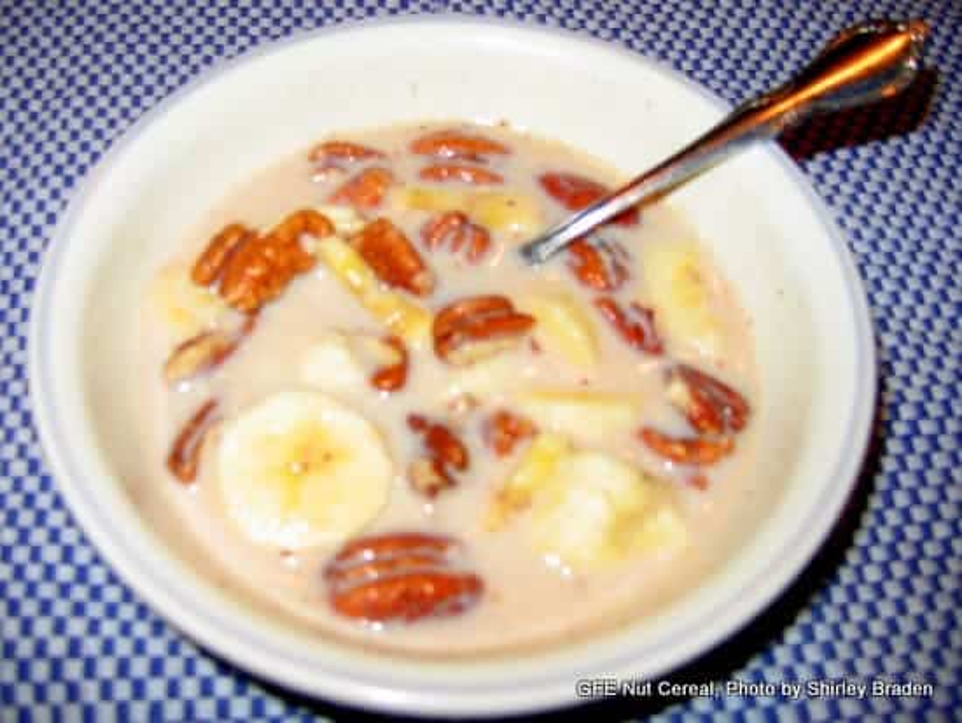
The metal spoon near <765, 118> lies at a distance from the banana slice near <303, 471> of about one hundred ten millimetres.
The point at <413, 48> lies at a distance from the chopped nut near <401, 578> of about one hundred twenty millimetres.
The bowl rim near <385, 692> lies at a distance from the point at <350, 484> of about fifty-seven millimetres.
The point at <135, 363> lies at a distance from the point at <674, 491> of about one hundred four millimetres.
